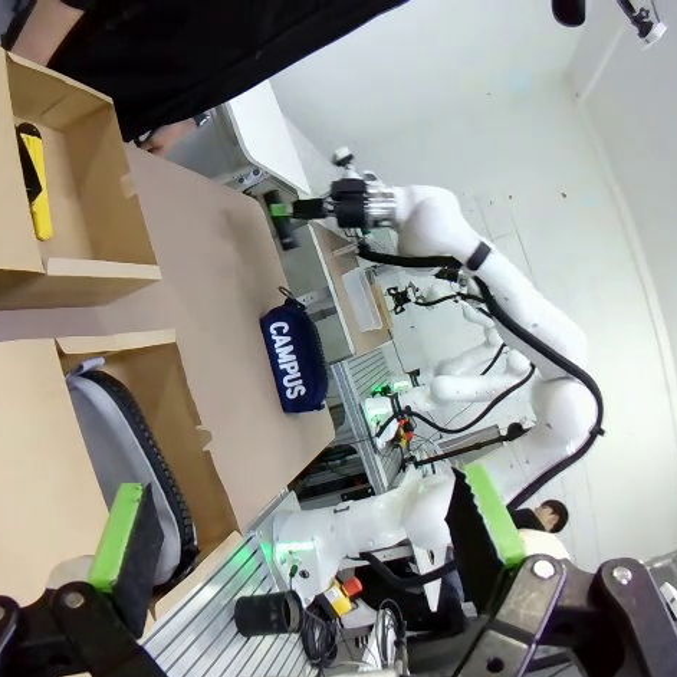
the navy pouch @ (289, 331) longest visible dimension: 211mm
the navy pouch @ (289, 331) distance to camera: 1021mm
